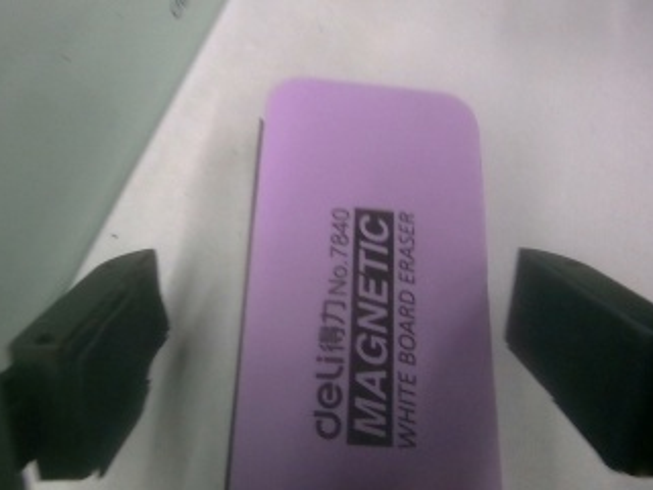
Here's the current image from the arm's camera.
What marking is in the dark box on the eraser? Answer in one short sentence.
The dark box has the word "MAGNETIC" in it, in light capital letters.
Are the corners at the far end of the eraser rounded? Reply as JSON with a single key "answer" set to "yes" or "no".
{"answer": "yes"}
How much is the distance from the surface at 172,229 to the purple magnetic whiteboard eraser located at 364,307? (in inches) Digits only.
2.3
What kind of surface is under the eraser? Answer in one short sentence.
It is on a plain, whitish surface.
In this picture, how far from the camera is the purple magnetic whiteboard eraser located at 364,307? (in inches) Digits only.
3.6
